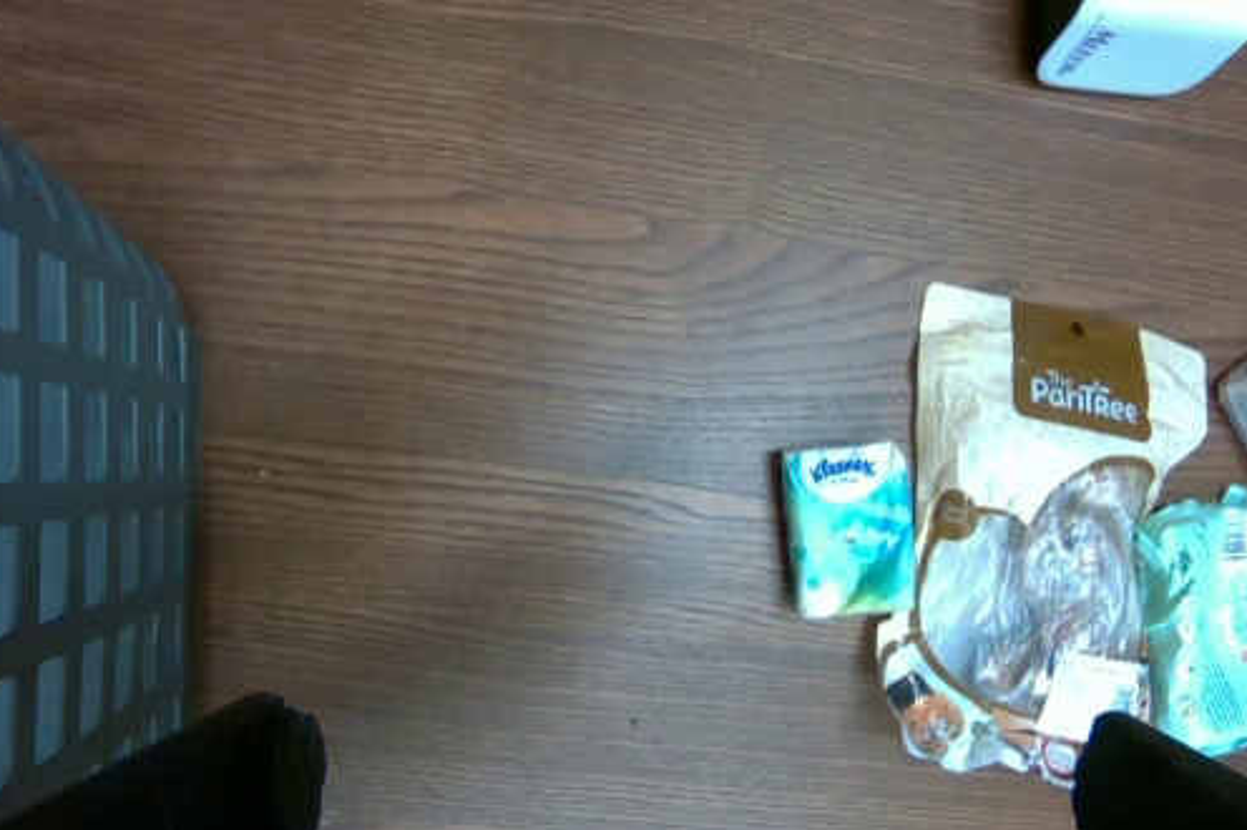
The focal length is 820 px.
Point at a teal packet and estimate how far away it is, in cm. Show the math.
Location: (1225, 705)
Edge pixels: (1189, 502), (1232, 750)
Apparent span = √((1232 - 1189)² + (750 - 502)²) = 252 px
Physical span ≈ 11.9 cm
Depth = focal length × physical span / apparent span = 820 × 11.9 / 252 = 38.7 cm
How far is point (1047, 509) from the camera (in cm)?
37.6
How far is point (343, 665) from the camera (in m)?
0.36
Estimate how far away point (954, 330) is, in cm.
39.5
